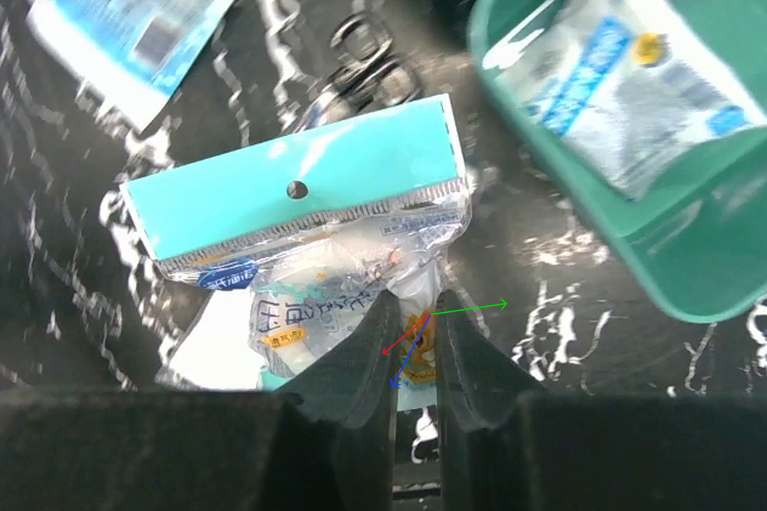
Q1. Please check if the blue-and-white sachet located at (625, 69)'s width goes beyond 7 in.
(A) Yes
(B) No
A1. B

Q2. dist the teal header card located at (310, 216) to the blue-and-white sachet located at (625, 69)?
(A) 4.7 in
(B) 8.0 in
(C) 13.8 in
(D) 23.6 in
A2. B

